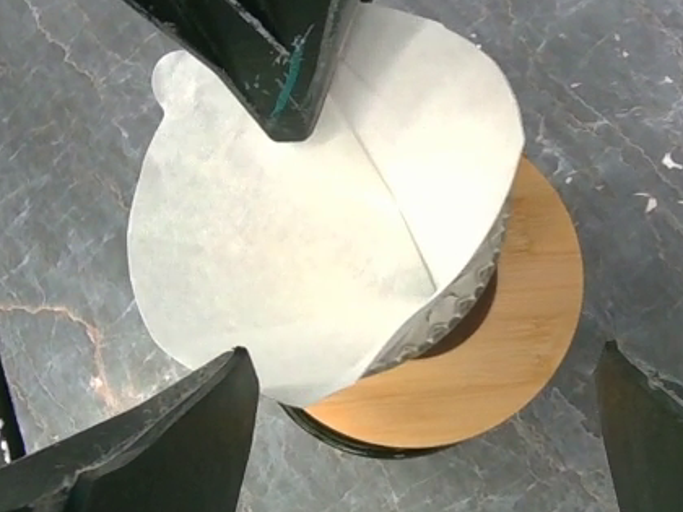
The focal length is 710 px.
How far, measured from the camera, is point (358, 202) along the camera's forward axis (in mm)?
175

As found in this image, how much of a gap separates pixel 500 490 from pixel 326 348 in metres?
0.18

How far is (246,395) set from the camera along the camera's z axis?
14.5 cm

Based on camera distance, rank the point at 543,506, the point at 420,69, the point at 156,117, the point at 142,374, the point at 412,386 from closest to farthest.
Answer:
1. the point at 420,69
2. the point at 412,386
3. the point at 543,506
4. the point at 142,374
5. the point at 156,117

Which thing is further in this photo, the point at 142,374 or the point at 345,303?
the point at 142,374

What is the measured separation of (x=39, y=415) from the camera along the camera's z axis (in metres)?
0.36

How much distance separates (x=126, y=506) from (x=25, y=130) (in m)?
0.37

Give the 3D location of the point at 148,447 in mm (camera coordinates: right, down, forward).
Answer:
(-25, 26, 96)

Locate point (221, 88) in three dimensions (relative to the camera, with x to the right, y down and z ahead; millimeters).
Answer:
(-31, -44, 192)

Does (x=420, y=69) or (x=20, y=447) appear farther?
(x=20, y=447)

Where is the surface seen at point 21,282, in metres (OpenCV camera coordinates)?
(-0.164, 0.014, 0.387)

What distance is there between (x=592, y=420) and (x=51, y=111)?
332 millimetres

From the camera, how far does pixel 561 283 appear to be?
237 mm

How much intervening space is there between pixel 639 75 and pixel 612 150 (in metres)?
0.04

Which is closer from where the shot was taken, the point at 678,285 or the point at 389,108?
the point at 389,108

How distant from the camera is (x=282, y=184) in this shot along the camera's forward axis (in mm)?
187

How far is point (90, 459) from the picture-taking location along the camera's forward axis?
92 millimetres

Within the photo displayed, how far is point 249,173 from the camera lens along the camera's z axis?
192 millimetres

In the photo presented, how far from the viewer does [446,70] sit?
0.17 metres

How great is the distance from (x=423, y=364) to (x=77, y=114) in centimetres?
26.8

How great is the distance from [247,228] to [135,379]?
0.20 metres

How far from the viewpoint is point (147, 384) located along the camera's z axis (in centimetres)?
35.7

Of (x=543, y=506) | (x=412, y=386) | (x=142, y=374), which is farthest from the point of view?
(x=142, y=374)
